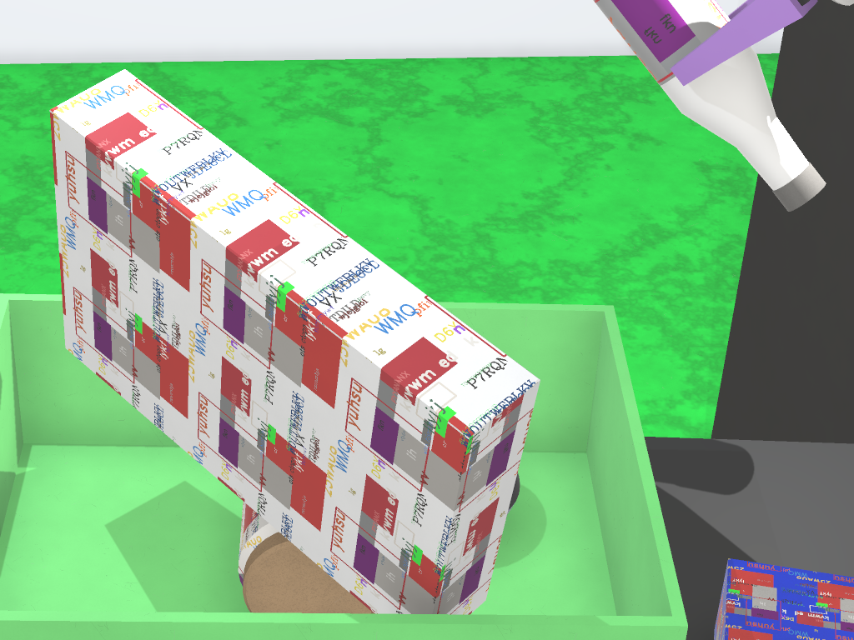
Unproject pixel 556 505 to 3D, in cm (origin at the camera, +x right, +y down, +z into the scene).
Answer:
(8.6, 12.3, 115.1)

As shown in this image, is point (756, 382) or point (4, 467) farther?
point (756, 382)

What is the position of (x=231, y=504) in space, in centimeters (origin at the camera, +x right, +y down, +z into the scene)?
(-12.8, 12.1, 113.5)

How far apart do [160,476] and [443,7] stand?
7.715ft

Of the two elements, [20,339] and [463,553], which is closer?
[463,553]

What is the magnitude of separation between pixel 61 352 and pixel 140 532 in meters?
0.13

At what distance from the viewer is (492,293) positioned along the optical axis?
274.0cm

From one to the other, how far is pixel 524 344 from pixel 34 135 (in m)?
2.12

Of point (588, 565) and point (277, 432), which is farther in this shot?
point (588, 565)

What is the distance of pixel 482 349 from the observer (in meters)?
0.83

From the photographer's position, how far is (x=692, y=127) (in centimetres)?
325.2

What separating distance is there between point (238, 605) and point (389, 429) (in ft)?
0.87

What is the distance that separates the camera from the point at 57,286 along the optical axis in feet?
8.85

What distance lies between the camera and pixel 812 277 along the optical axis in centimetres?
198.2

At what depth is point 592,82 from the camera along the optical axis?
339.0cm

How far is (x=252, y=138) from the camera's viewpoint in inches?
123.15

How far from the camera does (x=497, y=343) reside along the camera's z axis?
1.15 meters
